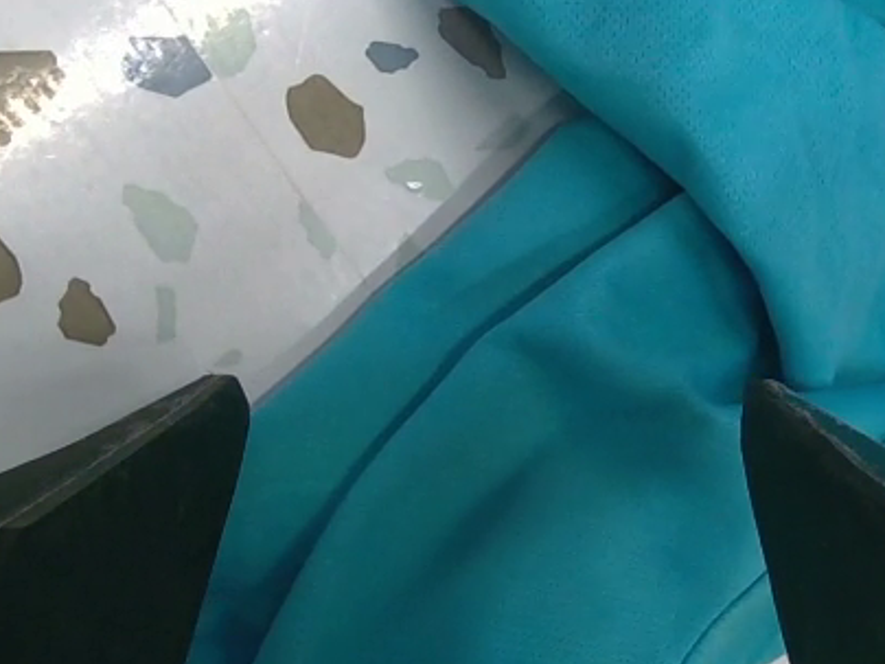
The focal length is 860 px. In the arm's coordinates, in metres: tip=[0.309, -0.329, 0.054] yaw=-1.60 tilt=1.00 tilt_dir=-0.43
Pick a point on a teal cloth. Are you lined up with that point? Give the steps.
Teal cloth: at (491, 562)
Spot straight below the gripper: (423, 383)
Offset right in the image ≈ 0.009 m
Offset up in the image ≈ -0.035 m
Image right, in the arm's axes = (cos(yaw), sin(yaw)) = (cos(-1.60), sin(-1.60)) = (-0.029, -1.000)
Image up, in the arm's axes = (-sin(yaw), cos(yaw)) = (1.000, -0.029)
Move = offset right · image right + offset up · image up = 0.009 · (-0.029, -1.000) + (-0.035) · (1.000, -0.029) = (-0.035, -0.008) m
Target = tip + move = (0.309, -0.329) + (-0.035, -0.008) = (0.274, -0.337) m
Length of the move = √((-0.035)² + (-0.008)²) = 0.036 m
Lined up (within 0.02 m)? 0.036 ≥ 0.02, so no
